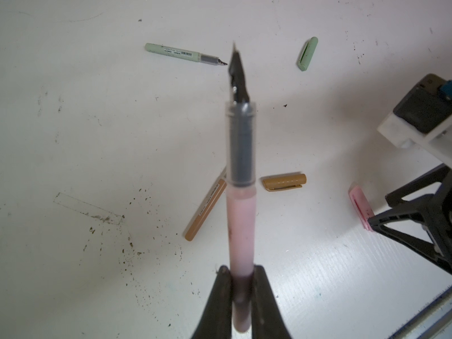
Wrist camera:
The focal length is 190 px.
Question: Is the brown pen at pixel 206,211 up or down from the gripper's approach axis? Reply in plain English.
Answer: In the gripper's frame, the vertical direction toward the brown pen at pixel 206,211 is down.

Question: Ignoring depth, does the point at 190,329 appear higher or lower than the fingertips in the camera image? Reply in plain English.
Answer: The point at 190,329 is lower in the camera image.

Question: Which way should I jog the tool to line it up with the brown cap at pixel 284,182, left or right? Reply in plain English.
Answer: With respect to the fingers, the brown cap at pixel 284,182 is located on the right.

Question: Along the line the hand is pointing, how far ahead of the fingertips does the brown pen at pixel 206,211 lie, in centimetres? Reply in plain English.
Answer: The fingertips would draw even with the brown pen at pixel 206,211 after a forward move of 12.4 cm.

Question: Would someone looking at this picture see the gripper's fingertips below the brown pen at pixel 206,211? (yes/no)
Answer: Yes.

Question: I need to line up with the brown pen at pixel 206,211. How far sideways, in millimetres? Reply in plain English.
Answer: Seen from the wrist camera, the brown pen at pixel 206,211 is offset from the fingertips by 44 mm to the left.

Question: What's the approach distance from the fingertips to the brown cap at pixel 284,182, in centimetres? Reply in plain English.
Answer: The brown cap at pixel 284,182 lies ahead of the gripper tips, along the gripper axis, by 14.9 cm.

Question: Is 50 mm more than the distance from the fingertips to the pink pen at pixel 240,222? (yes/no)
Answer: yes

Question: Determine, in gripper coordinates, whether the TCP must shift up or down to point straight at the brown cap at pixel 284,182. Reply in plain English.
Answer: For pointing at the brown cap at pixel 284,182, the required vertical shift in the tool frame is down.

